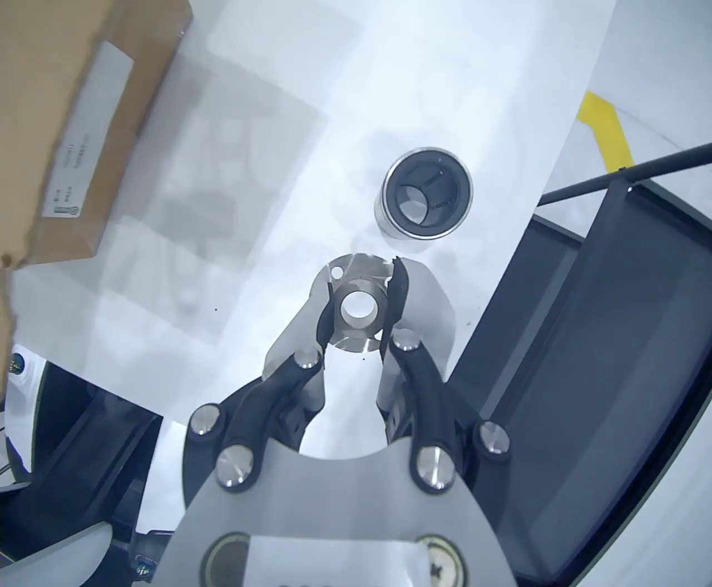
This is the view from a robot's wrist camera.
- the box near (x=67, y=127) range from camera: 160 millimetres
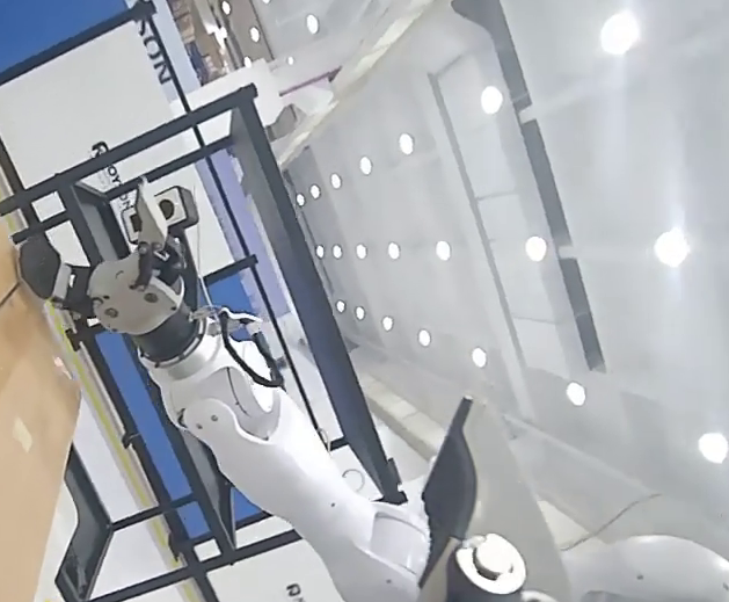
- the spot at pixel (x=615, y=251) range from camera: 5541 millimetres
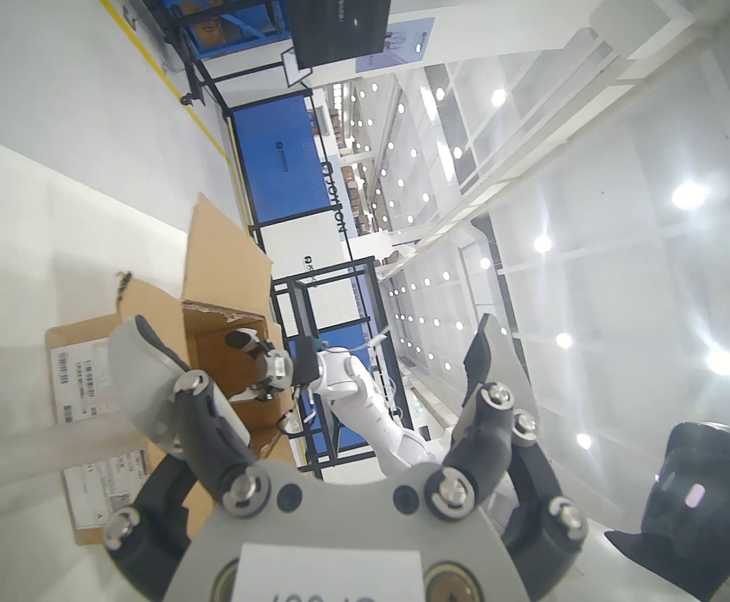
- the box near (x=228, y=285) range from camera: 388 millimetres
